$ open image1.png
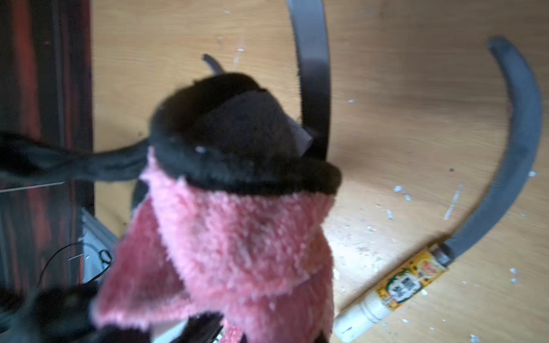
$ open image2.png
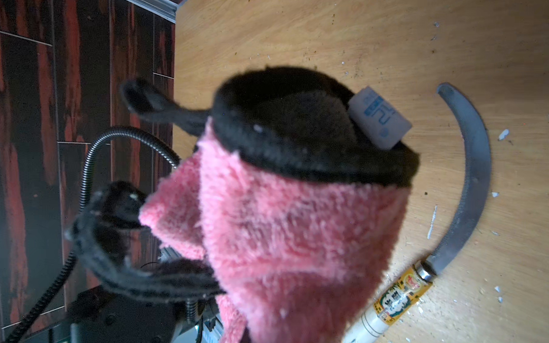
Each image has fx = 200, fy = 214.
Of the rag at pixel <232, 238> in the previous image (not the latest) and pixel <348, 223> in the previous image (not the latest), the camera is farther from pixel <348, 223> in the previous image (not the latest).
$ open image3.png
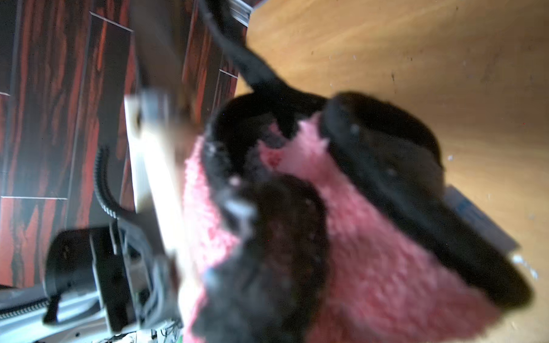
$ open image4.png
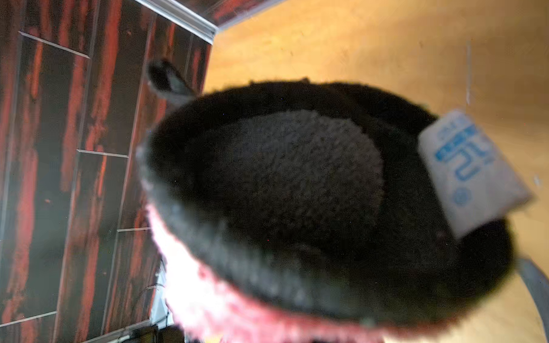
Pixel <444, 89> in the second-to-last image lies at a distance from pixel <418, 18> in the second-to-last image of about 97 mm.
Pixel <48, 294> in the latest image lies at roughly 586 mm from the camera.
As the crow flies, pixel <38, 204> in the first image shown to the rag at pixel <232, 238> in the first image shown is 777 mm.
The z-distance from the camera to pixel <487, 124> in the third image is 187 mm.
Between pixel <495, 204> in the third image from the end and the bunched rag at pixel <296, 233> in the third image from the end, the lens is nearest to the bunched rag at pixel <296, 233> in the third image from the end.
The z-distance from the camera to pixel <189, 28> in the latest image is 627 mm.
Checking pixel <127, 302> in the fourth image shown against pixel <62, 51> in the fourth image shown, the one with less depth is pixel <62, 51> in the fourth image shown.
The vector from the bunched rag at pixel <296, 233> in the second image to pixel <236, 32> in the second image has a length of 462 mm.
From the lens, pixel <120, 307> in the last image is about 725 mm away.
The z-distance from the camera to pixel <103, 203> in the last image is 615 mm.
